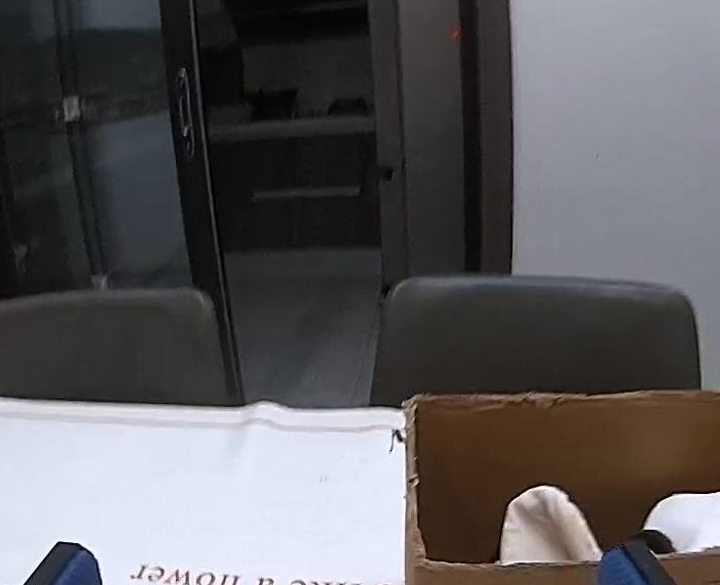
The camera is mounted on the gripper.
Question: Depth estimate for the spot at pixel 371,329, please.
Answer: 262 cm

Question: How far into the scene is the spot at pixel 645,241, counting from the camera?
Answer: 135 cm

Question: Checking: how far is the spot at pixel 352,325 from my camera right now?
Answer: 266 cm

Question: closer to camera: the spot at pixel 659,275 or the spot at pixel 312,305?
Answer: the spot at pixel 659,275

